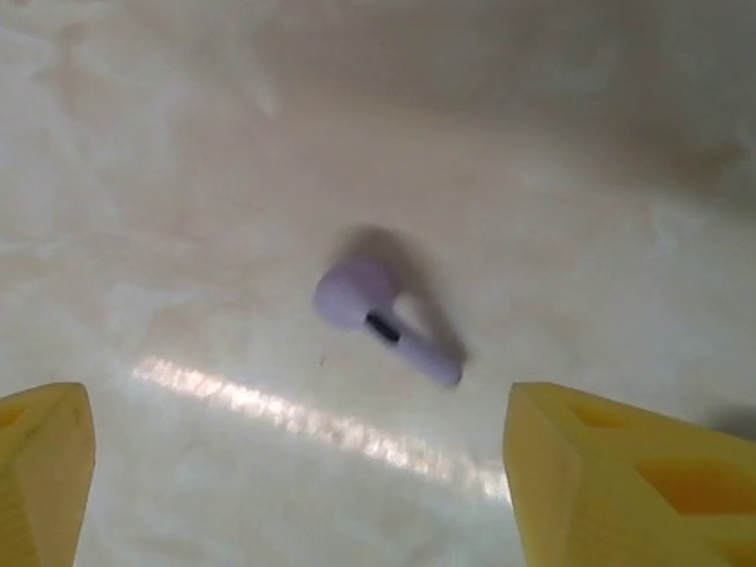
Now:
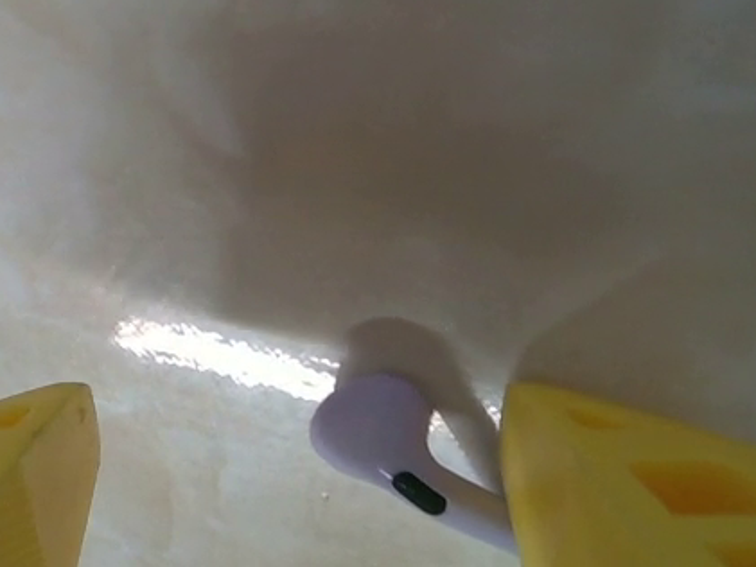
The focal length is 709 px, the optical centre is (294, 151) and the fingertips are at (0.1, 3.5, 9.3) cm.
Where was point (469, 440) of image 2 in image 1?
[423, 312]
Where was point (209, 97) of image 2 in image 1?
[258, 75]
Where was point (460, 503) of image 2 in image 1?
[410, 340]
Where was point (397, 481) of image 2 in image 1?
[366, 321]
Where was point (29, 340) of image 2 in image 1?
[117, 248]
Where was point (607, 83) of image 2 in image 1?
[507, 68]
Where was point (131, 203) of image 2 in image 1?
[199, 148]
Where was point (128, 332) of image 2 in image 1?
[189, 240]
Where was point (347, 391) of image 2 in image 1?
[339, 269]
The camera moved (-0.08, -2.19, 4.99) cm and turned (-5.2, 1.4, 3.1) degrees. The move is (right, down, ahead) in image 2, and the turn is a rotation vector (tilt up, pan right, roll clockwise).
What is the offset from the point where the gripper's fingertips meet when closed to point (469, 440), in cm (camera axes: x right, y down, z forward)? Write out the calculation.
Match in image 1: (423, 312)
Lens distortion: small
Corrected for the turn = (423, 312) rotated by (5.2, -1.4, -3.1) degrees = (410, 238)
Parallax in y = 238 − 440 = -202 px
Pixels from centre = 238 − 151 = 87 px
Depth = (focal length × move down − pixels from centre × move ahead) ÷ parallax = (709 × (-2.19) − 87 × 4.99) ÷ (-202) = (-1552.71 − 434.13) ÷ (-202) = -1986.84 ÷ (-202) = 9.8 cm
Right of the camera = (x − centre x) × depth ÷ focal length = (469 − 294) × 9.8 ÷ 709 = 2.4 cm
Down from the camera = (y − centre y) × depth ÷ focal length = (440 − 151) × 9.8 ÷ 709 = 4.0 cm
Offset = (right, down, depth) − fingertips = (2.4, 4.0, 9.8) − (0.1, 3.5, 9.3) = (2.3, 0.5, 0.5) cm
Between the fingers? maybe
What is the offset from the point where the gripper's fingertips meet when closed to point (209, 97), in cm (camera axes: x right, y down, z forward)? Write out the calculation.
Match in image 1: (258, 75)
Lens distortion: small
Corrected for the turn = (258, 75) rotated by (5.2, -1.4, -3.1) degrees = (234, 12)
Parallax in y = 12 − 97 = -85 px
Pixels from centre = 12 − 151 = -139 px
Depth = (focal length × move down − pixels from centre × move ahead) ÷ parallax = (709 × (-2.19) − (-139) × 4.99) ÷ (-85) = (-1552.71 − (-693.61)) ÷ (-85) = -859.1 ÷ (-85) = 10.1 cm
Right of the camera = (x − centre x) × depth ÷ focal length = (209 − 294) × 10.1 ÷ 709 = -1.2 cm
Down from the camera = (y − centre y) × depth ÷ focal length = (97 − 151) × 10.1 ÷ 709 = -0.8 cm
Offset = (right, down, depth) − fingertips = (-1.2, -0.8, 10.1) − (0.1, 3.5, 9.3) = (-1.3, -4.3, 0.8) cm
Between the fingers? no
